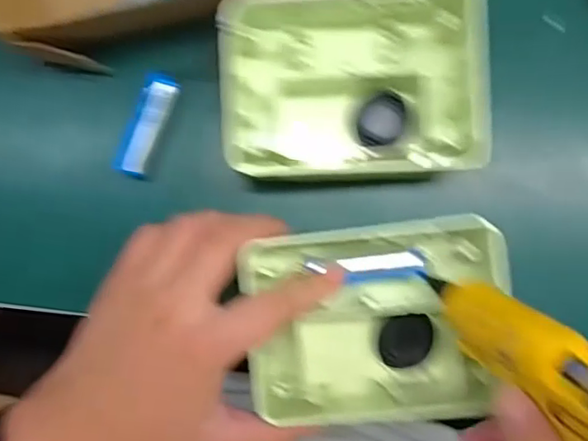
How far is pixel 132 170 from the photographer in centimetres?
36.7

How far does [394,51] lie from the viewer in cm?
37.7

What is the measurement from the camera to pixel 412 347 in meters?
0.36

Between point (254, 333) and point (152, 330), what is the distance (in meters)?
0.06

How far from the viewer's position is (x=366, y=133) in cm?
37.2

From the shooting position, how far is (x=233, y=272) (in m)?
0.33

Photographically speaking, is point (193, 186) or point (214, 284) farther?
point (193, 186)

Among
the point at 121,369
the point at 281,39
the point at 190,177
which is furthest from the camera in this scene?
the point at 190,177

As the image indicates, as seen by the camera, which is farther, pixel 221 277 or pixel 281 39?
pixel 281 39

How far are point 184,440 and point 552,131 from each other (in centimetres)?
28.8

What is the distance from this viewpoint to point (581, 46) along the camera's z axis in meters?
0.37

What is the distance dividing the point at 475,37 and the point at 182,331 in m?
0.23

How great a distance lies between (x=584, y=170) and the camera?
1.226 feet

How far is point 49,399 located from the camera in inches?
12.60

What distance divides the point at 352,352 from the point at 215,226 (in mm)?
119

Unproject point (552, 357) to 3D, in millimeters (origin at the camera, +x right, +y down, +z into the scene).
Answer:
(114, 61, 272)

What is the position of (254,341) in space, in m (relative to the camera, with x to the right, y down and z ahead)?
(-0.023, 0.068, 0.323)

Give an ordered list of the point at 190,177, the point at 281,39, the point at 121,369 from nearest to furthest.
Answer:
1. the point at 121,369
2. the point at 281,39
3. the point at 190,177

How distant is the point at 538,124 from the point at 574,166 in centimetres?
3.3

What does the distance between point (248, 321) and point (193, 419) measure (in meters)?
0.06

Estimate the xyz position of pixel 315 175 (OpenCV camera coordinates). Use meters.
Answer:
(0.012, -0.027, 0.357)

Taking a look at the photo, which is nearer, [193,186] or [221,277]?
[221,277]

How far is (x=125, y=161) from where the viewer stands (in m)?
0.36
